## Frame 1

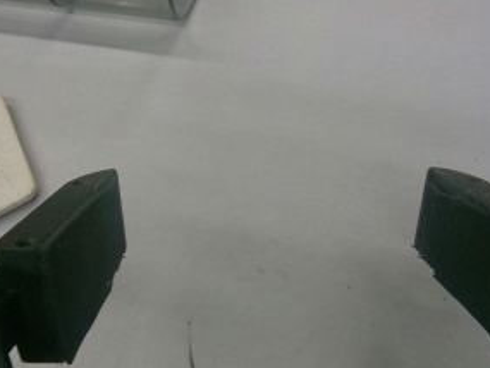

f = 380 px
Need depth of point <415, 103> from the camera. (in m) 0.149
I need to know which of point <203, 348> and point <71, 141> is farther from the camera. point <71, 141>
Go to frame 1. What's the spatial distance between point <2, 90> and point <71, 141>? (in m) 0.048
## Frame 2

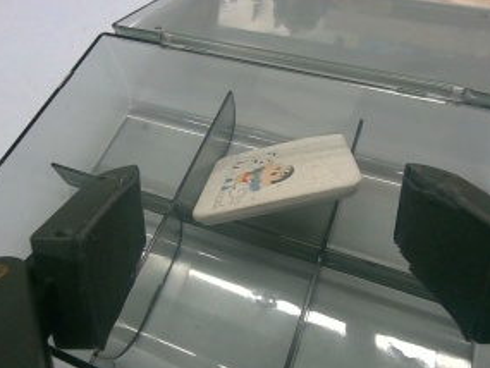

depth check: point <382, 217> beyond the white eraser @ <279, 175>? yes
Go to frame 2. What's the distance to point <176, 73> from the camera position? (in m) 0.175
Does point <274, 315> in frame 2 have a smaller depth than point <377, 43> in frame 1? yes
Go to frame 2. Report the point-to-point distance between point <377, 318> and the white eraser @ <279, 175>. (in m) 0.065
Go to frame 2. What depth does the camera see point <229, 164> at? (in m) 0.158
